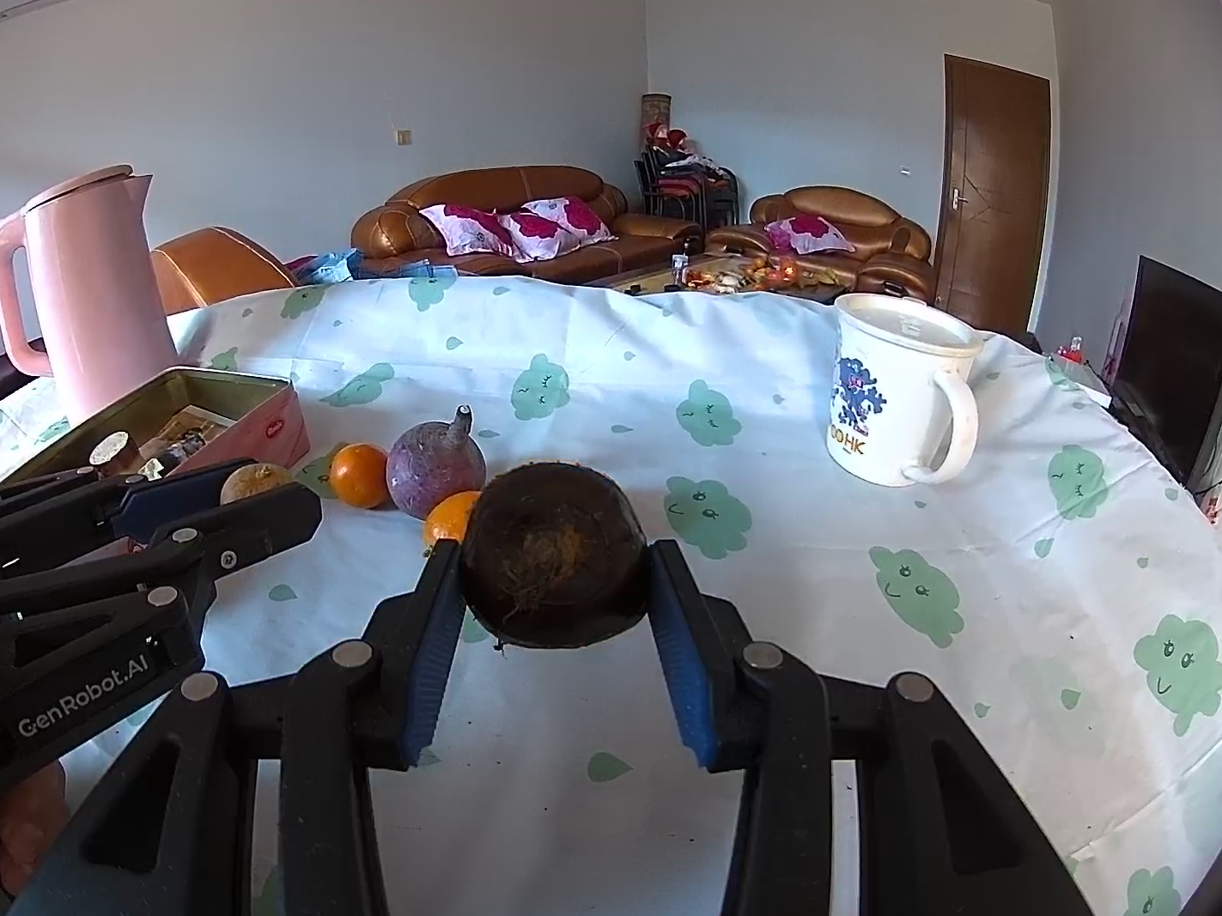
Query: Which half of the photo should I crop off to keep the white printed mug, left or right?
Result: Left
Query: From the camera's view, to catch the white printed mug before it topples sideways into the pink kettle, put the support on its left or right side?
Result: Left
Query: Suppose the pink kettle gets flicked horizontally so it crosses the whole picture before leaving. Does it go right or left?
Result: Right
Query: If a depth map placed the pink kettle at the distance where the dark brown fruit seen at [553, 552] really is, would the mapped distance for the pink kettle be too high or too low?
Result: Too low
Query: If you ran a tape measure from the lens to each object, which of the dark brown fruit seen at [553, 552] or the white printed mug would give the smaller reading?
Result: The dark brown fruit
